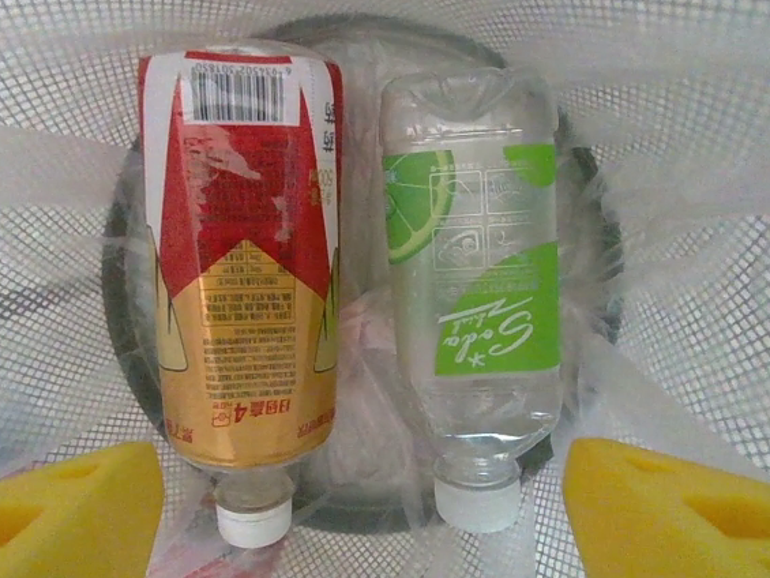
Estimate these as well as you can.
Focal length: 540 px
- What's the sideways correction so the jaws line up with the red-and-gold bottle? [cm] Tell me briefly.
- 3.6 cm to the left, more or less.
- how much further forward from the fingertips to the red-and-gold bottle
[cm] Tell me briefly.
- I'd say 8.4 cm.
